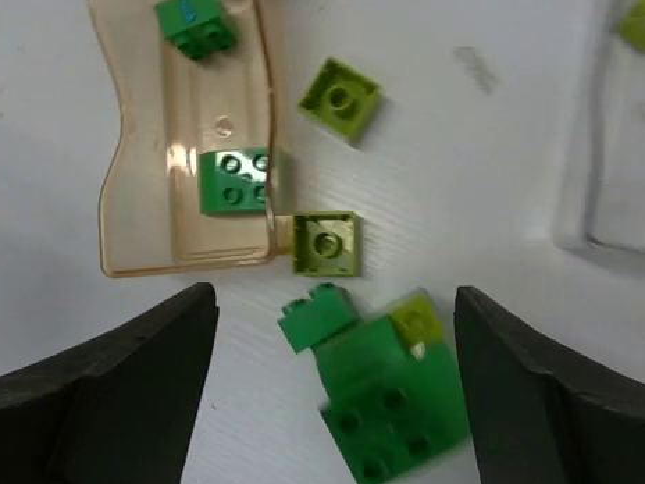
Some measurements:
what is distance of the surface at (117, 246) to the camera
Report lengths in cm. The camera is 25.6 centimeters from the surface at (117, 246).
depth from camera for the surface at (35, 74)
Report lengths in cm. About 32.7 centimeters.
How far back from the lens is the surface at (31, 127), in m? It's roughly 0.325 meters from the lens.
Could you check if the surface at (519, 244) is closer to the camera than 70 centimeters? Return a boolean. true
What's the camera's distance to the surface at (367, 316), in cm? 28.8 centimeters.
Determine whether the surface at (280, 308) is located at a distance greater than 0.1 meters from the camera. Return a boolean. true
